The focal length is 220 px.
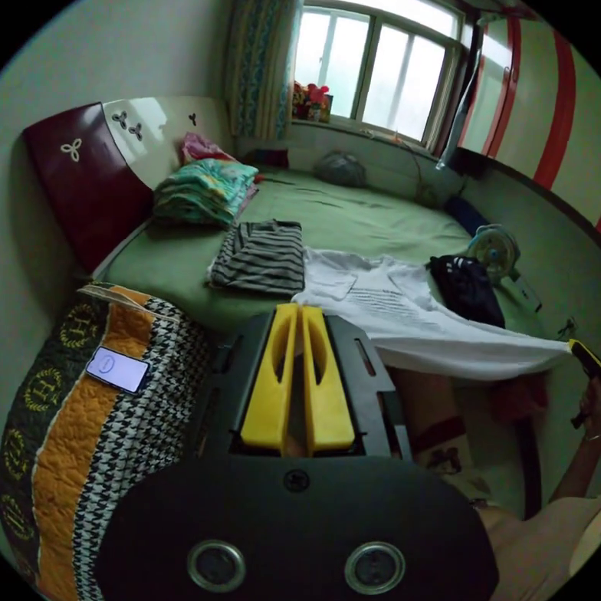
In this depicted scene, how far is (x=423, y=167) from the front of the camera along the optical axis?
1679 mm

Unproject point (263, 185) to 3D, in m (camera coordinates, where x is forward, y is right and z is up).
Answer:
(1.409, -0.260, 0.815)

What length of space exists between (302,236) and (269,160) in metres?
1.289

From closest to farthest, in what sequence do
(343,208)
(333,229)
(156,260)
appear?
(156,260) < (333,229) < (343,208)

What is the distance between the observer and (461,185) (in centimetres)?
173.0

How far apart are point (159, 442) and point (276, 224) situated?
2.957ft

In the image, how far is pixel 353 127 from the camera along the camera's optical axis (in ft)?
5.024

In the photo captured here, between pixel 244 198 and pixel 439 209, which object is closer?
pixel 244 198

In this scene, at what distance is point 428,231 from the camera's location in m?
1.314

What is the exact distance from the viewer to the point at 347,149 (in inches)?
64.82

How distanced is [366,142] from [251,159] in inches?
40.91

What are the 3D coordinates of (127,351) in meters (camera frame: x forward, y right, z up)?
(0.477, -0.485, -0.132)

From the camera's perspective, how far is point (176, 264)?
719 mm

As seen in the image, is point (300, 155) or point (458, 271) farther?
point (300, 155)

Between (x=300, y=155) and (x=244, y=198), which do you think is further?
(x=300, y=155)

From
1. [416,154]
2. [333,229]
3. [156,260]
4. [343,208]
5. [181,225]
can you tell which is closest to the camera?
[156,260]

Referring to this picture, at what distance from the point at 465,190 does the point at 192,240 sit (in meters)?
2.546

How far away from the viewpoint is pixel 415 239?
115.4 centimetres

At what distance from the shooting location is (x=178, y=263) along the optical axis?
0.721 meters

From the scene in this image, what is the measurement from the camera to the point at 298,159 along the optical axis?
172.4cm

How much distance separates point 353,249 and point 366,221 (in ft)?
1.263

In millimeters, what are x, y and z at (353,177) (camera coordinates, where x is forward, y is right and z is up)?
(1667, 445, 1060)

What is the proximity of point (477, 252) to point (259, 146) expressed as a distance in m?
1.905
